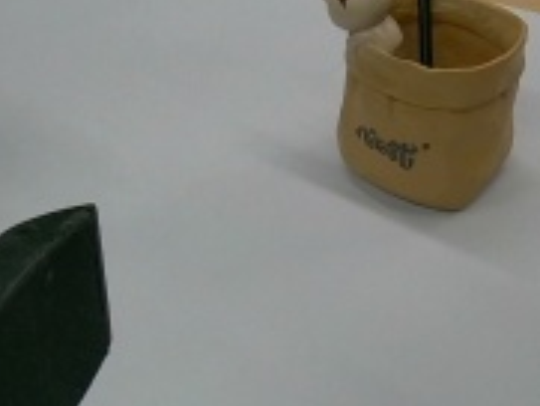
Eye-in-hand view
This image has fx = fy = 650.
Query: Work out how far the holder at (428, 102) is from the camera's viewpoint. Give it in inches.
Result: 10.2 inches
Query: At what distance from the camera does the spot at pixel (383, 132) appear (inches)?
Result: 11.1 inches
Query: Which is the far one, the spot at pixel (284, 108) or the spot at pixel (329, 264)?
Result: The spot at pixel (284, 108)
